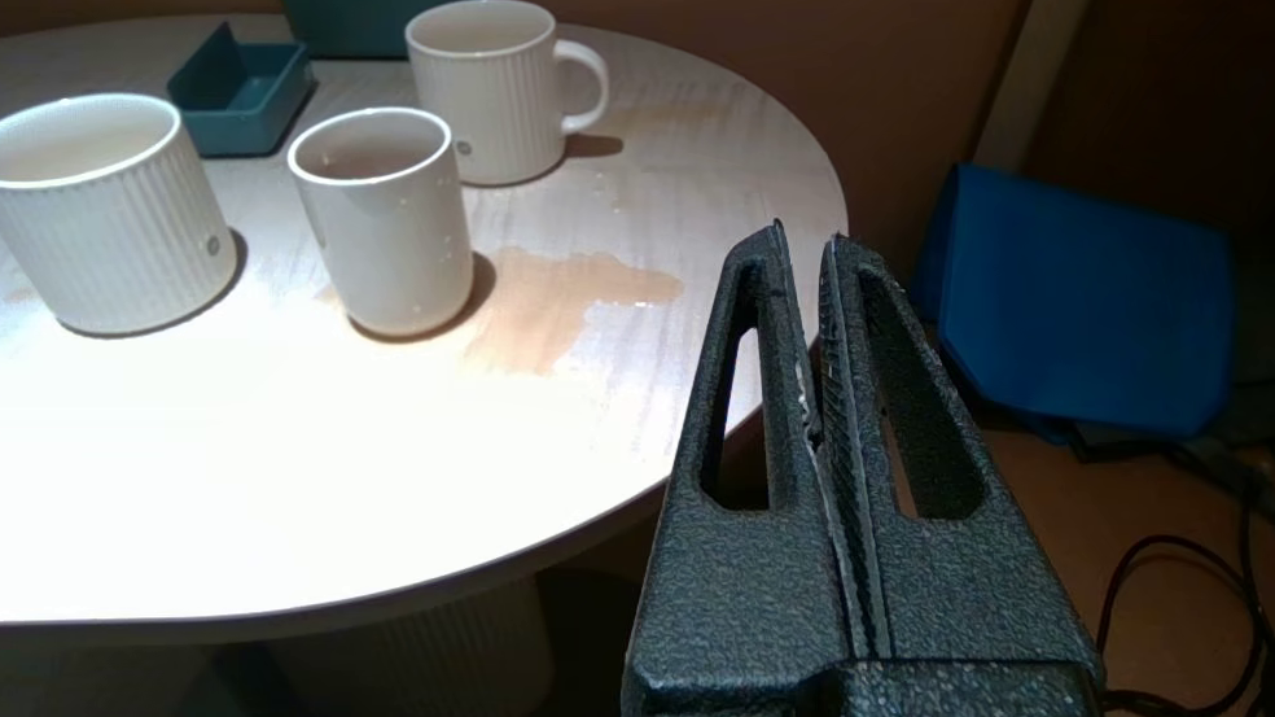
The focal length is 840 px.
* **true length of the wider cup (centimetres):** 13.2
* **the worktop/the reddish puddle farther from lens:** reddish puddle
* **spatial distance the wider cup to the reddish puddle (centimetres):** 22.1
